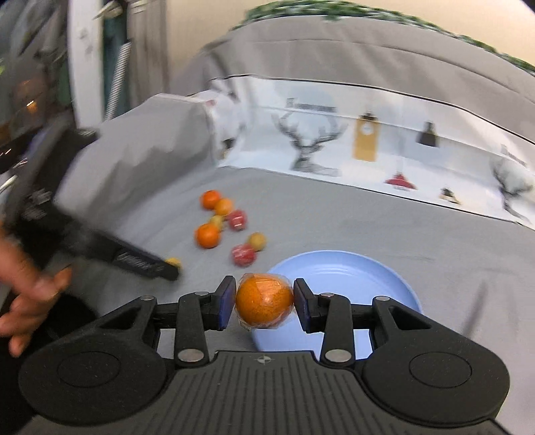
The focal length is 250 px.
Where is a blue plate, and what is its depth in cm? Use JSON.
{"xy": [368, 274], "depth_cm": 31.2}
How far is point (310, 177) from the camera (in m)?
0.576
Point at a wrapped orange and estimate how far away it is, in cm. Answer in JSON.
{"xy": [264, 303], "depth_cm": 13.1}
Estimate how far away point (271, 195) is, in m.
0.505
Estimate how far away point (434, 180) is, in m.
0.538
